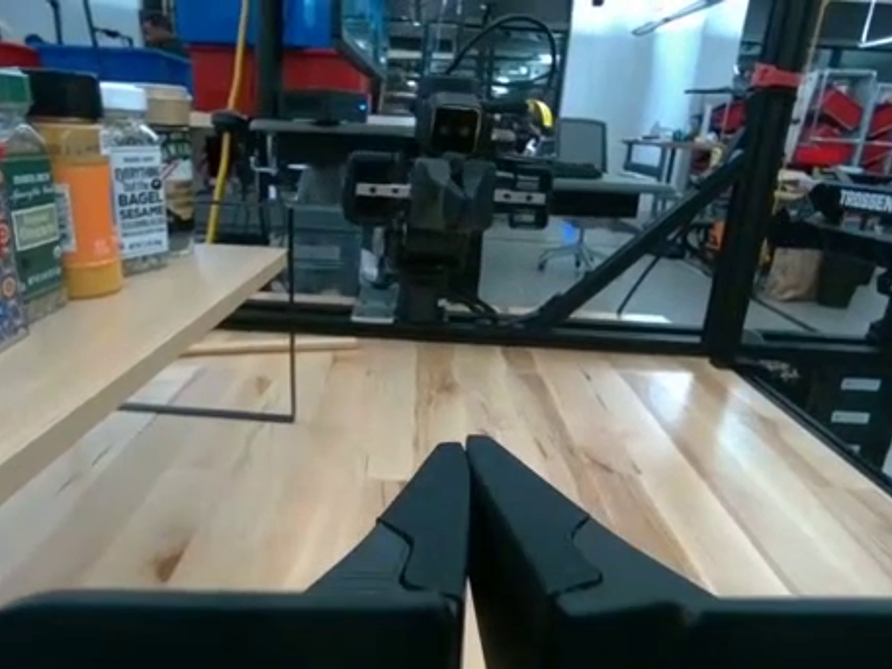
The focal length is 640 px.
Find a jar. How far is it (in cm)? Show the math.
Location: (65, 114)
Endpoints: (61, 71), (89, 296)
Span in the image = √((89 − 61)² + (296 − 71)²) = 227 px
Actual span ≈ 11.2 cm
Depth = focal length × actual span ÷ span in the image = 640 × 11.2 ÷ 227 = 31.6 cm
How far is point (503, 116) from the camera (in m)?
0.586
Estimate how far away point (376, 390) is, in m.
0.580
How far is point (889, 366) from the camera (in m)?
0.798
